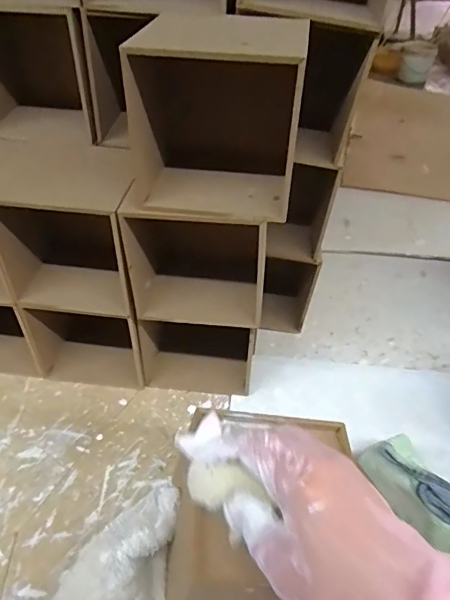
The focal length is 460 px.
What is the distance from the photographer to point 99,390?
0.495 metres

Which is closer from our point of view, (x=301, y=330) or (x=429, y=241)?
(x=301, y=330)

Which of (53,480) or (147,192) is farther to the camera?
(53,480)

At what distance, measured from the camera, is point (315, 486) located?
0.715ft

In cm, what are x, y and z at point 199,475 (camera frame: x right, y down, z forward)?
(-1.5, 10.2, 26.7)

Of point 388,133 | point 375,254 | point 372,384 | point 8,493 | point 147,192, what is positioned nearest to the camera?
point 147,192

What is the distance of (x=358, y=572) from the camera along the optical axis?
204mm

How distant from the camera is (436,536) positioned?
0.349m

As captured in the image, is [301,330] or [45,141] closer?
[45,141]

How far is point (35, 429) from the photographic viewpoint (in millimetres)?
457

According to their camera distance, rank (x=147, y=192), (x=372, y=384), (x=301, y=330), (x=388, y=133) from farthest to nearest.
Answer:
(x=388, y=133) > (x=301, y=330) > (x=372, y=384) > (x=147, y=192)

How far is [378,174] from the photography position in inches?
35.05

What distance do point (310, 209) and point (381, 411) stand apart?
229 mm

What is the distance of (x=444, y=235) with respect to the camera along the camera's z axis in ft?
2.353

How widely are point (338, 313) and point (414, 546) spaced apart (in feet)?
1.350

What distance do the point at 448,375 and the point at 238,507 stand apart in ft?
1.200

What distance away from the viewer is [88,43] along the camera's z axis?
385mm

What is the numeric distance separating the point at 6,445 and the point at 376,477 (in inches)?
13.57

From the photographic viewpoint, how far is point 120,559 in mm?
302

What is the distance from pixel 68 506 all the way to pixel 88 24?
0.405 meters

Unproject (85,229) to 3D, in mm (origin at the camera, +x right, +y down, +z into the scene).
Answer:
(-144, -73, 478)

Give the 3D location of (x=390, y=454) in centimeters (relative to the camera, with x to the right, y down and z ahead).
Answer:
(13.5, 12.6, 37.7)

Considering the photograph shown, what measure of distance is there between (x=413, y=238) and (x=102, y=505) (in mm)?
577
